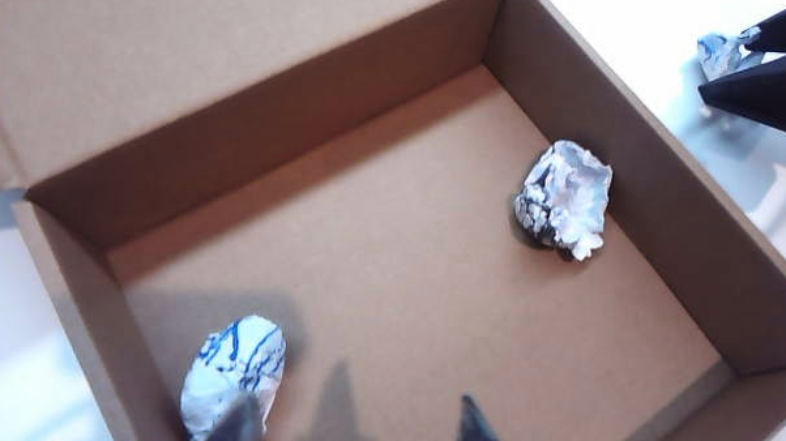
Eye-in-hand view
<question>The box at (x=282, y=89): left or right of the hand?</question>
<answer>left</answer>
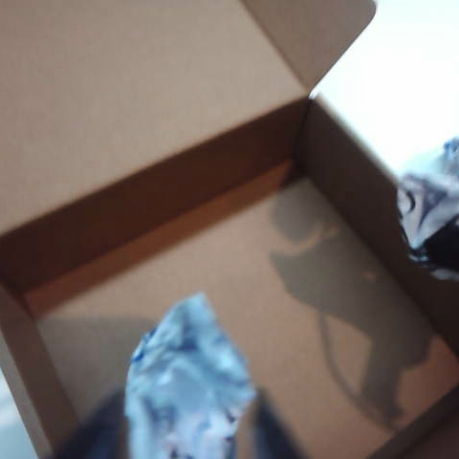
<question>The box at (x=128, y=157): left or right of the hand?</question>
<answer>left</answer>
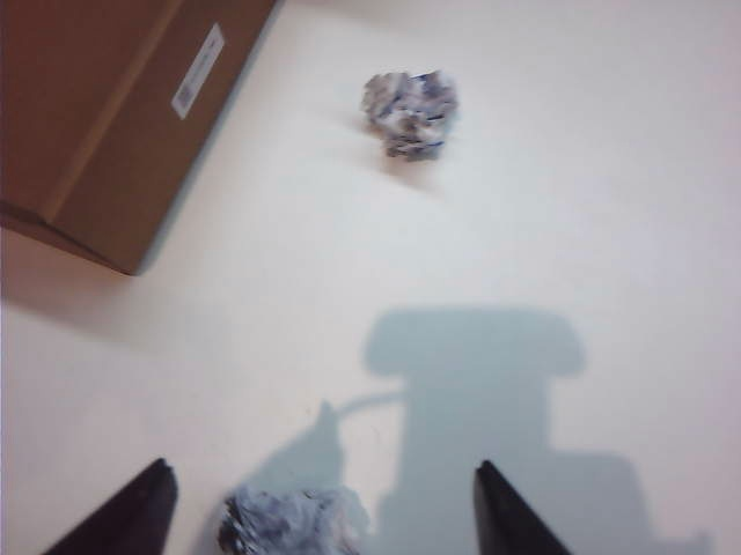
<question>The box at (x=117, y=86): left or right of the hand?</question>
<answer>left</answer>
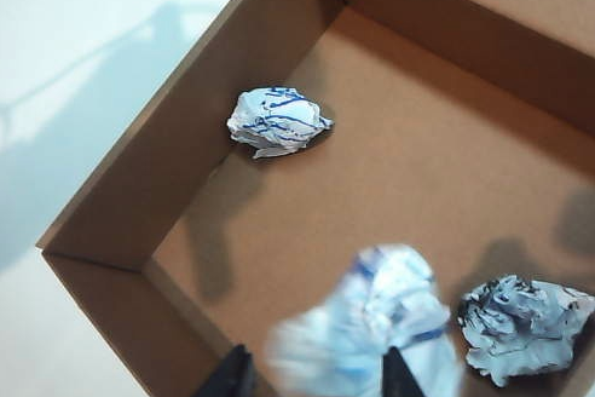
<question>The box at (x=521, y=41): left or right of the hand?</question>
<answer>right</answer>
